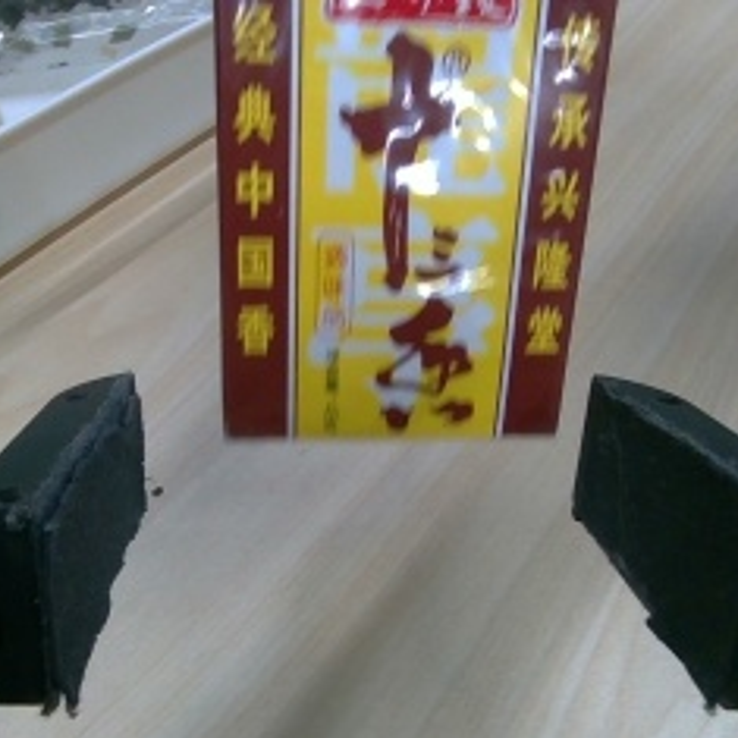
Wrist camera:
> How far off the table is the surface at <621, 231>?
Its height is 0.0 cm.
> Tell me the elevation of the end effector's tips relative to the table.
I'd estimate 7.1 cm.
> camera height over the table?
It's 16.7 cm up.
